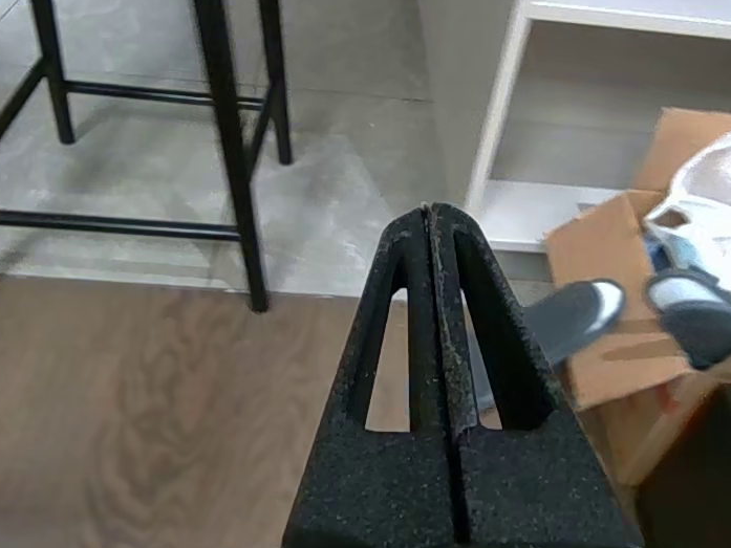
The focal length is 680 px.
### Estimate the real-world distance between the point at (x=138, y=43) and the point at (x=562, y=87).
Just about 38.1 inches.

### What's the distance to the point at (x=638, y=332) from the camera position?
The depth is 29.4 inches.

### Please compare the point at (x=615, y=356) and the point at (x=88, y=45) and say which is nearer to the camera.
Should be the point at (x=615, y=356).

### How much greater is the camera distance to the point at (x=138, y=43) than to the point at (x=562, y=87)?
By about 13.7 inches.

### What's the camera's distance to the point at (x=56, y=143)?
49.0 inches or so.

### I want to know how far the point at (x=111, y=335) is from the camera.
It's 37.3 inches away.

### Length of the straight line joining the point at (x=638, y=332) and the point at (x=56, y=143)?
Roughly 41.5 inches.

